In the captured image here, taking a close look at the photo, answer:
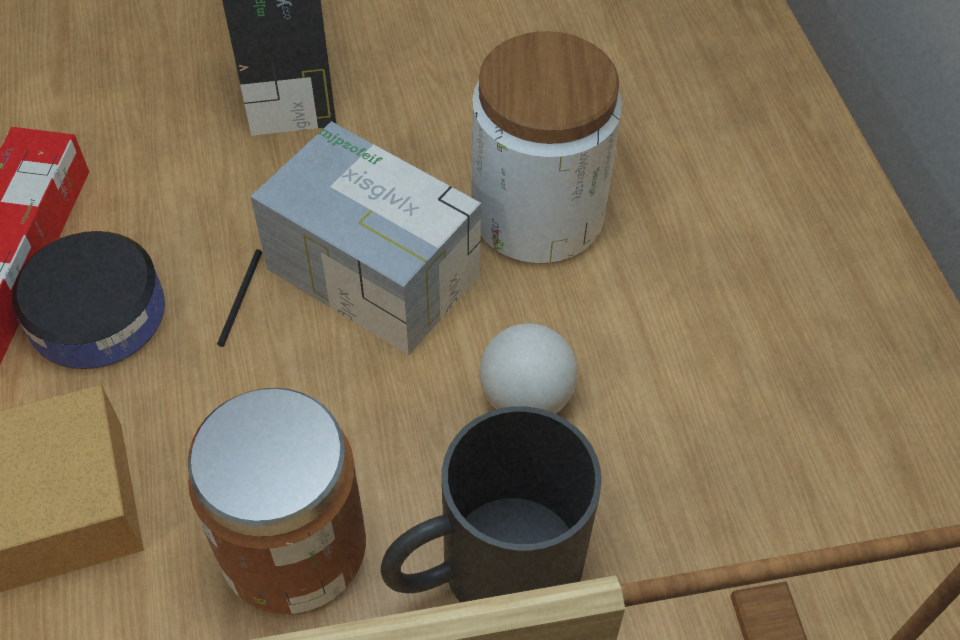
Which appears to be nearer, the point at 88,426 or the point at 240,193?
the point at 88,426

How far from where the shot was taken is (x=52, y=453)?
612 mm

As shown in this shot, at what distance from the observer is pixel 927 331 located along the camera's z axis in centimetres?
72.0

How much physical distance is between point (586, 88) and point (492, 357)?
16.4 centimetres

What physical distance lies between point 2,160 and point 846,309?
550 millimetres

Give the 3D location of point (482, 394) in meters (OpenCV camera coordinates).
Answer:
(0.002, 0.045, 0.690)

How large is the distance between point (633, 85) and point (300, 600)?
452mm

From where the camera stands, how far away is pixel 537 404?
64.3 cm

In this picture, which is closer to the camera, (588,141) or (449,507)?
(449,507)

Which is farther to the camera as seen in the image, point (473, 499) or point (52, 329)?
point (52, 329)

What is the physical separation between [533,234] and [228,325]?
198 mm

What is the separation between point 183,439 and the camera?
67.0 centimetres

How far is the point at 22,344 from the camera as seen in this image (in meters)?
0.706

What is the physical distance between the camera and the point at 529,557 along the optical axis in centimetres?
53.2

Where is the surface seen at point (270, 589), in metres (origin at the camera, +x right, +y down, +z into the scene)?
(-0.105, 0.135, 0.577)

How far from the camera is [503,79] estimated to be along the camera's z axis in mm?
664

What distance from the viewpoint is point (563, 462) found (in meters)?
0.591

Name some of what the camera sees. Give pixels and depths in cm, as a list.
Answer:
- ball (528, 368): 63.7 cm
